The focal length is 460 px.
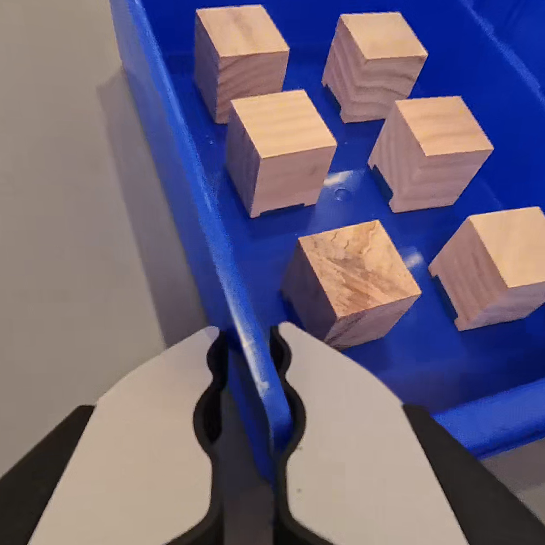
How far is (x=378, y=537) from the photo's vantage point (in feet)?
0.20

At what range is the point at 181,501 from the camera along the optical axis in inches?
2.63

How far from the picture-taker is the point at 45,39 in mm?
310

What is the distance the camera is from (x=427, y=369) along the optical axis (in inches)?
8.27

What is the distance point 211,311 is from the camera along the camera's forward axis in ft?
0.56

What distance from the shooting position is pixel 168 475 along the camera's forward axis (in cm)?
7.2

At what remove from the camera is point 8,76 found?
28.6 cm

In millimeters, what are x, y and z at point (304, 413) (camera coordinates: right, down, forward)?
(6, 29, 89)

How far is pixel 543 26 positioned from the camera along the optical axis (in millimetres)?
259

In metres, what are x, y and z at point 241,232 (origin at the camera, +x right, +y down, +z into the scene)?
(-0.017, -0.017, 0.241)

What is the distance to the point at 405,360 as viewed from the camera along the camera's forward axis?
211 millimetres

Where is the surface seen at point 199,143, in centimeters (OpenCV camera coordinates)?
(-4.2, -6.7, 27.2)
